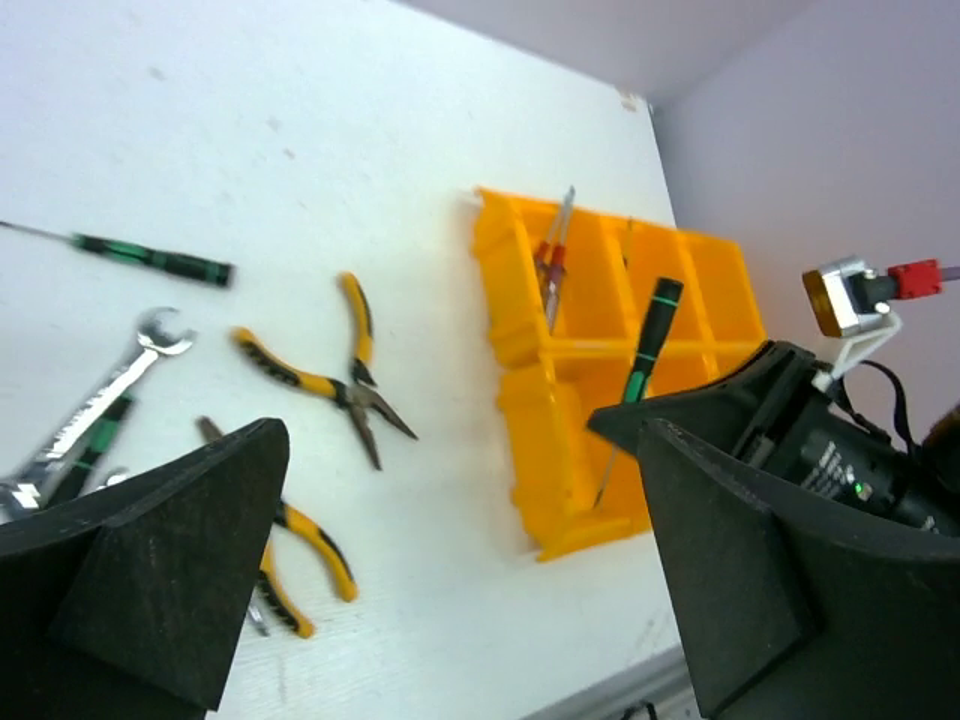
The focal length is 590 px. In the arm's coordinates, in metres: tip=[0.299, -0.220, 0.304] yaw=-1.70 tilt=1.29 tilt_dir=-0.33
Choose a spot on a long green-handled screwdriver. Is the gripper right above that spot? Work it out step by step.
Long green-handled screwdriver: at (150, 257)
Where the gripper would land: (211, 522)
Error right in the picture: about -0.067 m
Error up in the picture: about 0.172 m
Picture right, in the arm's axes = (cos(yaw), sin(yaw)) = (cos(-1.70), sin(-1.70)) = (-0.129, -0.992)
Picture up, in the arm's axes = (-sin(yaw), cos(yaw)) = (0.992, -0.129)
Move = error right * picture right + error up * picture up = -0.067 * (-0.129, -0.992) + 0.172 * (0.992, -0.129) = (0.179, 0.044) m
Target = tip + move = (0.299, -0.220) + (0.179, 0.044) = (0.478, -0.176) m
Distance to move = sqrt(0.179^2 + 0.044^2) = 0.184 m
Lined up (within 0.02 m)? 0.184 >= 0.02, so no
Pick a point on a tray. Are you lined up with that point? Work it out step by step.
Tray: at (555, 452)
Where the gripper would land: (211, 522)
Error right in the picture: about 0.242 m
Error up in the picture: about 0.063 m
Picture right, in the arm's axes = (cos(yaw), sin(yaw)) = (cos(-1.70), sin(-1.70)) = (-0.129, -0.992)
Picture up, in the arm's axes = (-sin(yaw), cos(yaw)) = (0.992, -0.129)
Move = error right * picture right + error up * picture up = 0.242 * (-0.129, -0.992) + 0.063 * (0.992, -0.129) = (0.031, -0.248) m
Target = tip + move = (0.299, -0.220) + (0.031, -0.248) = (0.330, -0.468) m
Distance to move = sqrt(0.031^2 + (-0.248)^2) = 0.250 m
Lined up (within 0.02 m)? 0.250 >= 0.02, so no
